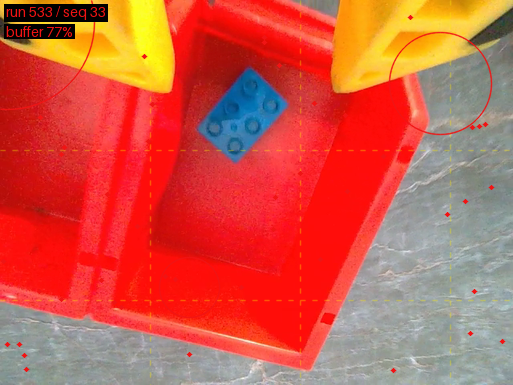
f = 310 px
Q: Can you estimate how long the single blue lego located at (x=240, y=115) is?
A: It comes to about 48 millimetres.
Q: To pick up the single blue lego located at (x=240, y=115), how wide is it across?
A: It's about 31 millimetres across.
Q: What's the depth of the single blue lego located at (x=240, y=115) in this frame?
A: 184 millimetres, roughly.
